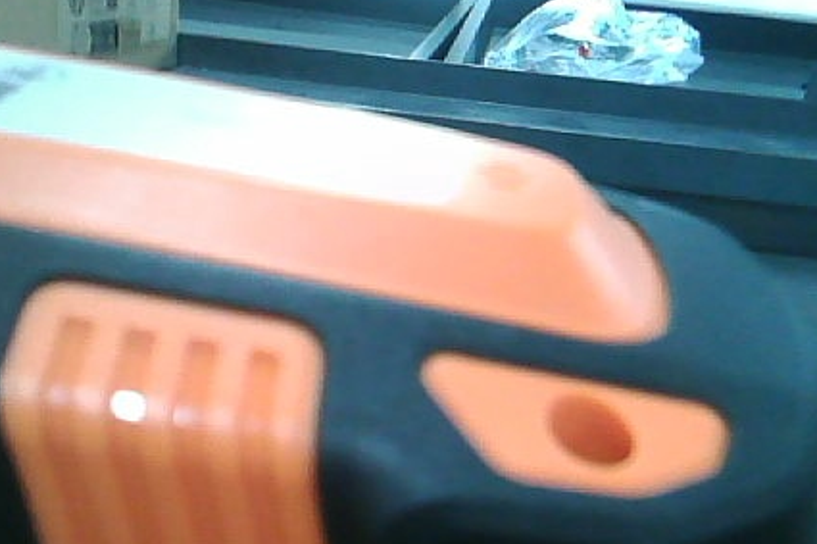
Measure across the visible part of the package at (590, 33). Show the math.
Actual span ≈ 27.9 cm
Edges: (516, 25), (698, 46)
Apparent span = √((698 − 516)² + (46 − 25)²) = 183 px
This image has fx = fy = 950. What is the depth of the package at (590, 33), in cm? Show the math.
Depth = focal length × actual span ÷ apparent span = 950 × 27.9 ÷ 183 = 144.8 cm
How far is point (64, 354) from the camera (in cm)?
6.1
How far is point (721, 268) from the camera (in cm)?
7.9
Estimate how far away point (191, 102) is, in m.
0.09
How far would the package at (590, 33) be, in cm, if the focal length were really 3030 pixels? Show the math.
Depth = focal length × actual span ÷ apparent span = 3030 × 27.9 ÷ 183 = 462.0 cm
